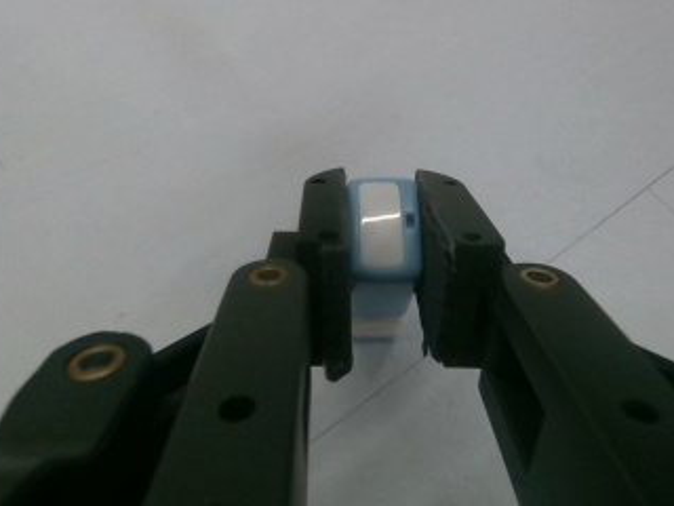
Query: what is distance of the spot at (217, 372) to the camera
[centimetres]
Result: That's 5.9 centimetres.
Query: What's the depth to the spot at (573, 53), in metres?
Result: Roughly 0.171 metres.
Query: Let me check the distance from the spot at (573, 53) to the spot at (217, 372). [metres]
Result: They're about 0.179 metres apart.
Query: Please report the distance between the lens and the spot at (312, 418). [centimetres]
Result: About 13.0 centimetres from the camera.
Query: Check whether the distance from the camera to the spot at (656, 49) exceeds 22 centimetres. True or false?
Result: False.
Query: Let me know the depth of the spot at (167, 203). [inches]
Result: 6.5 inches from the camera.
